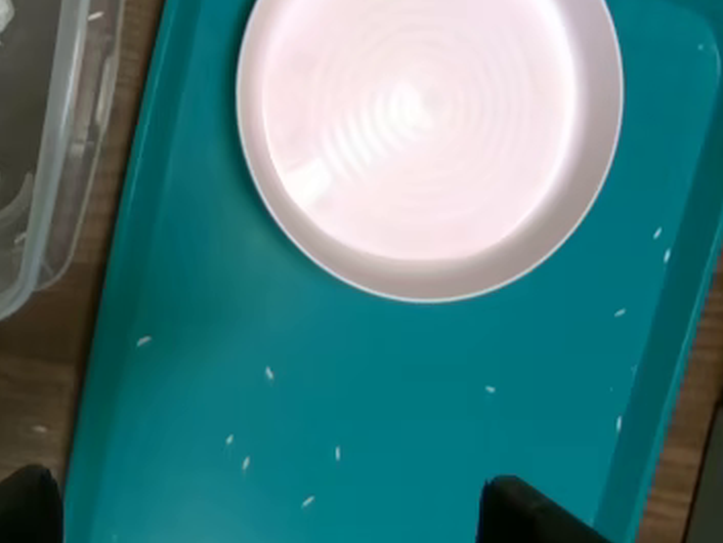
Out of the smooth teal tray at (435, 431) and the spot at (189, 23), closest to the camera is the spot at (189, 23).
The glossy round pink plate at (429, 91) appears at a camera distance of thirteen inches.
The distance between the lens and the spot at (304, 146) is twelve inches.
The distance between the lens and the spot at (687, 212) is fifteen inches.
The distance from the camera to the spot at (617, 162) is fourteen inches.
